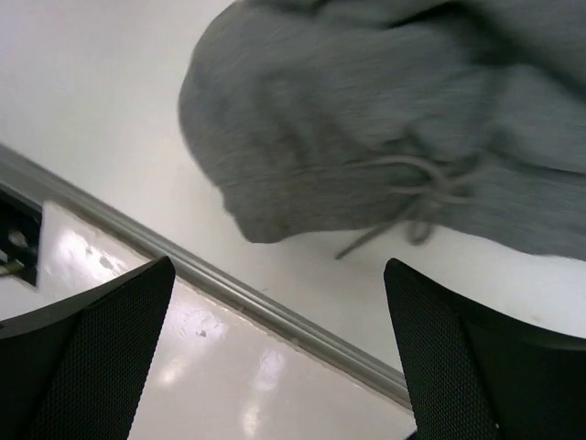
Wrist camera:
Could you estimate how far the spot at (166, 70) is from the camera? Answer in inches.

9.7 inches

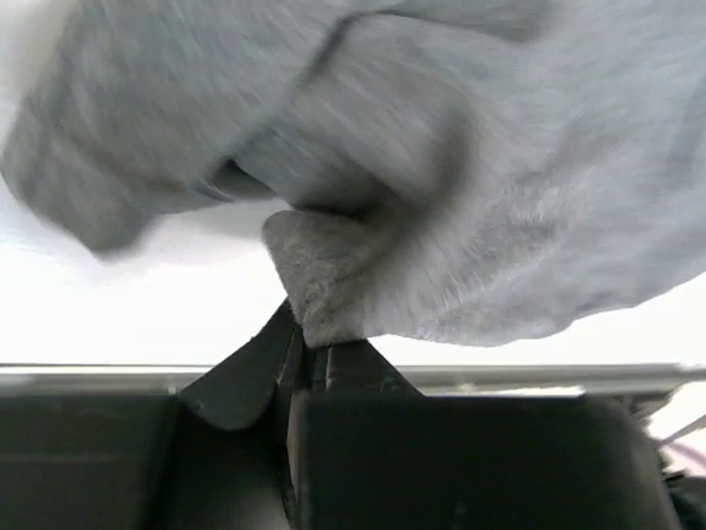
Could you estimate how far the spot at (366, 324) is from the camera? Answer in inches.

4.8 inches

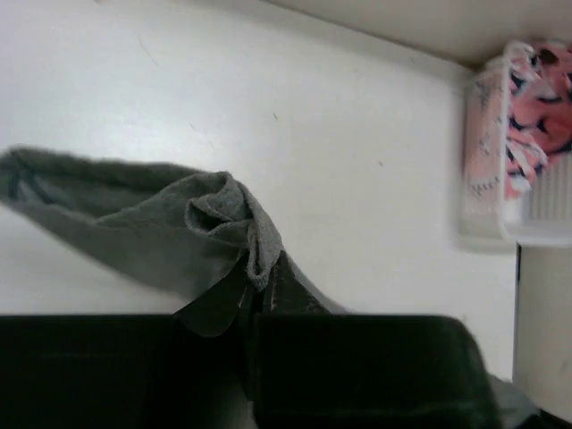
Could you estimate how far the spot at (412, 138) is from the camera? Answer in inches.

24.8 inches

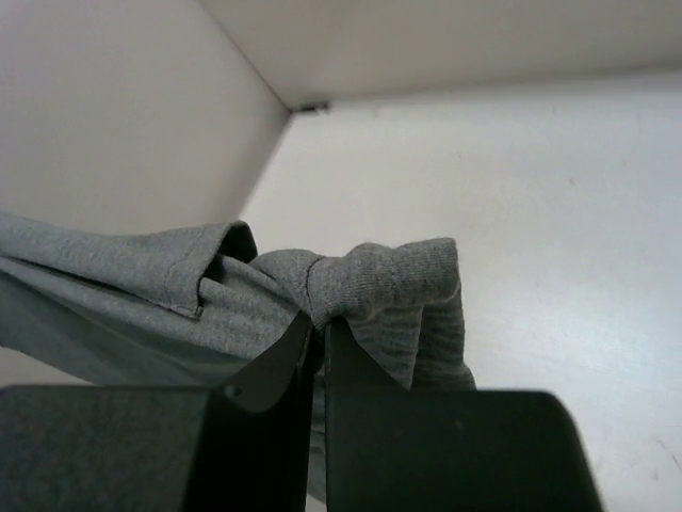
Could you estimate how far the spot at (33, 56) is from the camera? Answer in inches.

28.1 inches

